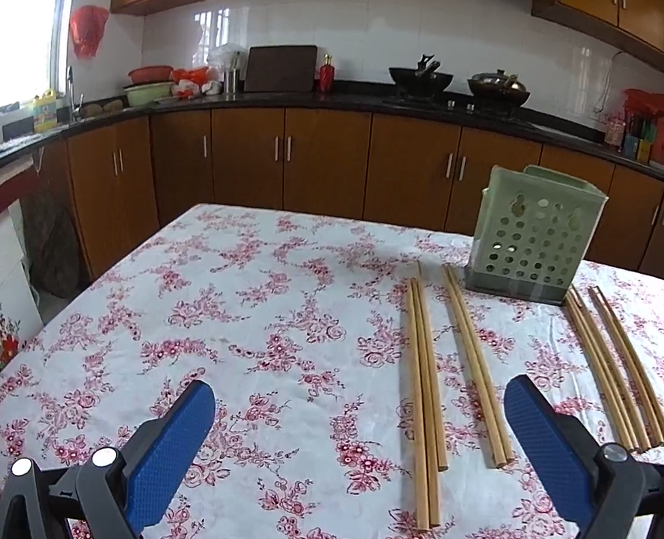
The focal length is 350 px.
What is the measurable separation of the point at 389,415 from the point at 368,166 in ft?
4.424

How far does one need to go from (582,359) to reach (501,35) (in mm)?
1967

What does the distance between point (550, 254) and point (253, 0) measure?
2.202 meters

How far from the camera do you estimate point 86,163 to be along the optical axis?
46.30 inches

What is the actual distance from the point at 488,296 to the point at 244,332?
0.846ft

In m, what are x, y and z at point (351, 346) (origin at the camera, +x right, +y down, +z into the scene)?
(0.015, 0.064, 0.283)

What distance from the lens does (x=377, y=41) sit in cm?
163.4

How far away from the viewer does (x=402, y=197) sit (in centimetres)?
149.1

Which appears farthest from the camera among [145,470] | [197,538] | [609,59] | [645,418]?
[609,59]

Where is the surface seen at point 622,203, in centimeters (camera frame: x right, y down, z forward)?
(138.7, -33.6, 123.4)

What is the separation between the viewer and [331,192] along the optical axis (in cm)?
154.1

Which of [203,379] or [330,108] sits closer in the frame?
[203,379]

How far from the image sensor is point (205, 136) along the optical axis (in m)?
1.513

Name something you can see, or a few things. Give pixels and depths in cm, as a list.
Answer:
- holder [534, 236]: 31.8 cm

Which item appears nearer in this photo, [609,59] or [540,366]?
[540,366]

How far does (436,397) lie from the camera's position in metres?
0.231

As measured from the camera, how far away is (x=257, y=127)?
145.0 cm

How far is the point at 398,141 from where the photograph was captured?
4.511ft
